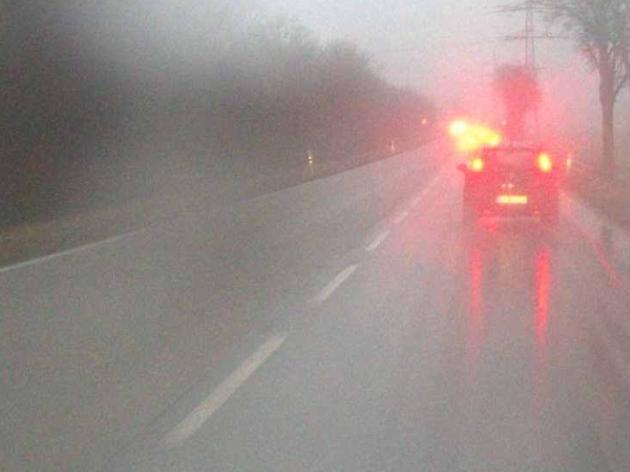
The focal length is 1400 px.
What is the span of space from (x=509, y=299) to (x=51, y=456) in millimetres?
16366

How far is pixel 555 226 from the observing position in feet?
74.4

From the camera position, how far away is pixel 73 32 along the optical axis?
117ft

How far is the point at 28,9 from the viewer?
31199 mm

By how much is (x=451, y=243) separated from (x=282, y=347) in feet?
41.7

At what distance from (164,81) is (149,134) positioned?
2671 mm

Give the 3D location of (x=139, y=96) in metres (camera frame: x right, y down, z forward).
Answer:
(-5.59, -4.33, 46.12)

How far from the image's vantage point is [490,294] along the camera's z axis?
22.8 meters

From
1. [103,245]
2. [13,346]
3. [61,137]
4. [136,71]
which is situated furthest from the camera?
[136,71]

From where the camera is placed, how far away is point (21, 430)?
7.60m

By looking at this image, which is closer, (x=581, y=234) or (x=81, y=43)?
(x=581, y=234)

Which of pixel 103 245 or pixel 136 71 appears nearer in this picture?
pixel 103 245

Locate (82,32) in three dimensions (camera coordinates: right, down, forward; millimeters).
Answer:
(-5734, -4854, 35707)

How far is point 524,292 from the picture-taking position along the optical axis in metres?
22.8

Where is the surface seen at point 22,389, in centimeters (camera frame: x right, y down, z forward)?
(-177, 89, 899)

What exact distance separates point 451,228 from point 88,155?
15.0 metres

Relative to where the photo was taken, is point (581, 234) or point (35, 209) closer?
point (581, 234)

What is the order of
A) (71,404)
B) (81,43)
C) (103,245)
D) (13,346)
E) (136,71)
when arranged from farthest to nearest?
(136,71) → (81,43) → (103,245) → (13,346) → (71,404)

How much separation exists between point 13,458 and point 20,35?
89.6 feet

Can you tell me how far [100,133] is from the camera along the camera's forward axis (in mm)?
38970

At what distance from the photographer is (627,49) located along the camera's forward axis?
42.8 m

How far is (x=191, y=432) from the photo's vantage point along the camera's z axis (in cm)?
748

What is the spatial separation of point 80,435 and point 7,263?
1022cm
